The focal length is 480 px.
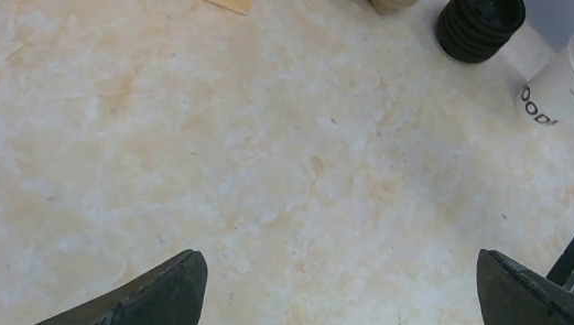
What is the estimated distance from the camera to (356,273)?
1.553 ft

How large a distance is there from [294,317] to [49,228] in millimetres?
228

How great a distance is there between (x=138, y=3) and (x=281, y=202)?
25.9 cm

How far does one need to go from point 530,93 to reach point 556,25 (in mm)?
224

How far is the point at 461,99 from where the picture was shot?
59.9 cm

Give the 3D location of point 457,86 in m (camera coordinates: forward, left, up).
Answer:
(0.606, -0.222, 0.099)

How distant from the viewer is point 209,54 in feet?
1.743

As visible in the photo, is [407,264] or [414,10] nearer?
[407,264]

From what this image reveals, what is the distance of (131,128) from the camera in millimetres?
477

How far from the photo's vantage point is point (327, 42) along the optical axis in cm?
57.9

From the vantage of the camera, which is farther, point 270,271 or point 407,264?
point 407,264

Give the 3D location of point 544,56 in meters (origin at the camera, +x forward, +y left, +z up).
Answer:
(0.673, -0.378, 0.156)

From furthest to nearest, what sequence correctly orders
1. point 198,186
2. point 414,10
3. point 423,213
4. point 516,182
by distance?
point 414,10
point 516,182
point 423,213
point 198,186

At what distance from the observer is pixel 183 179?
1.540 ft

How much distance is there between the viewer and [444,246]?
20.12 inches

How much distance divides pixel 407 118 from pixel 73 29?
366 mm

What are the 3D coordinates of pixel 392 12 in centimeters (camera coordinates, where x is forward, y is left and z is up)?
(62.5, -13.9, 19.4)

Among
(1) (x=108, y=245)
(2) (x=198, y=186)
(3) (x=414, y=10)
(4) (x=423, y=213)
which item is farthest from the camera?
(3) (x=414, y=10)

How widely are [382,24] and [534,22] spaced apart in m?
0.306

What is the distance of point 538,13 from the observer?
2.437ft

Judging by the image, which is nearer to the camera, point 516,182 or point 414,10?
point 516,182

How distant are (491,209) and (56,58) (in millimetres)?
491

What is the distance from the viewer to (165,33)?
528 millimetres
